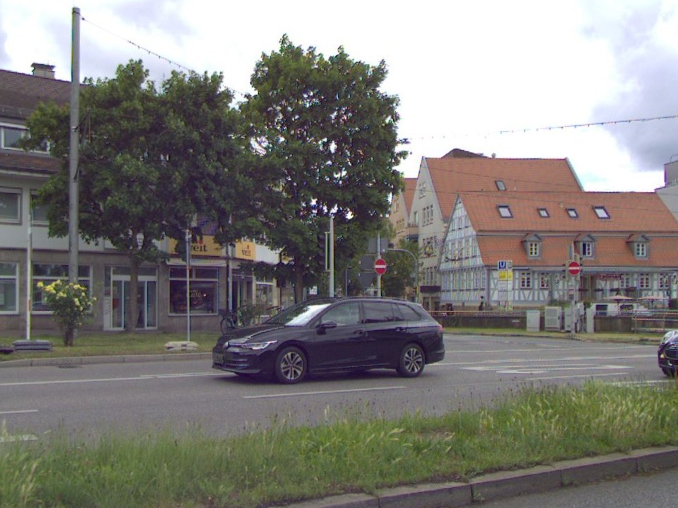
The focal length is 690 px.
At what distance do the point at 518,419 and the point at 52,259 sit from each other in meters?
28.3

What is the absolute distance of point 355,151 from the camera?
101 ft

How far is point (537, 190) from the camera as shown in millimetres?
67177

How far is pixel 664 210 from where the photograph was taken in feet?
220

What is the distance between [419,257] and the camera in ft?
261

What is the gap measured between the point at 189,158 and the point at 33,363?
41.0 feet

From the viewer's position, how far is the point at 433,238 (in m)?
75.0

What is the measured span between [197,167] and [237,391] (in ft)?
49.7

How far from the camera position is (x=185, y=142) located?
23593 mm

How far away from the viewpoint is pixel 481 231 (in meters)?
62.0

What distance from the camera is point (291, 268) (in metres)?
27.9

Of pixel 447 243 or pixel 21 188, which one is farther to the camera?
pixel 447 243

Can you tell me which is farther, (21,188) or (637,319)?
(637,319)

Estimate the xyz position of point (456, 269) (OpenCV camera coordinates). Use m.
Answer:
(10.57, 1.40, 66.68)

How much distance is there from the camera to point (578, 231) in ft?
206

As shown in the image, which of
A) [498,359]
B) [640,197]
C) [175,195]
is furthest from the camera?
[640,197]

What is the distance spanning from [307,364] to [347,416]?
17.8ft

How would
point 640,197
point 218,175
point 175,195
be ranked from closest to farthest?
point 175,195 → point 218,175 → point 640,197

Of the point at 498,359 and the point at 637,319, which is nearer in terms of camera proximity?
the point at 498,359

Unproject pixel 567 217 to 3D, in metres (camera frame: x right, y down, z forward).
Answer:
(19.59, -3.00, 64.97)

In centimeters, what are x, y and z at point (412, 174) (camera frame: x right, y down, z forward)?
(808, -870, 8236)

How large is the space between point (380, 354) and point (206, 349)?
5.28 metres

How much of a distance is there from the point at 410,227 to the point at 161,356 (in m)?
67.8
